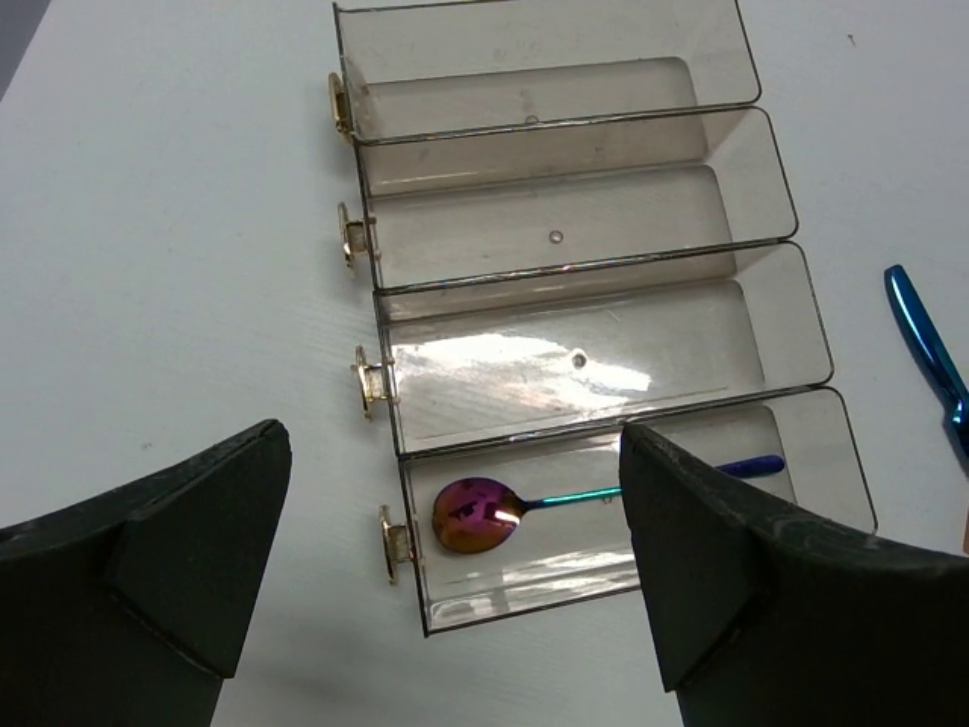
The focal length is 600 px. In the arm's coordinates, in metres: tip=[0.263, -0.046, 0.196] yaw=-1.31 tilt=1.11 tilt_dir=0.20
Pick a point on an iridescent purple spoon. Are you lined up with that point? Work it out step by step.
Iridescent purple spoon: at (479, 511)
Going straight down, the gripper lands at: (424, 472)
Gap right in the picture ~ 0.028 m
Gap up in the picture ~ -0.021 m
Picture right, in the arm's axes = (cos(yaw), sin(yaw)) = (cos(-1.31), sin(-1.31)) = (0.258, -0.966)
Picture up, in the arm's axes = (-sin(yaw), cos(yaw)) = (0.966, 0.258)
Move = gap right * picture right + gap up * picture up = 0.028 * (0.258, -0.966) + (-0.021) * (0.966, 0.258) = (-0.013, -0.032) m
Target = tip + move = (0.263, -0.046) + (-0.013, -0.032) = (0.250, -0.078) m
Distance to move = sqrt((-0.013)**2 + (-0.032)**2) = 0.035 m
Lined up (within 0.02 m)? 0.035 >= 0.02, so no
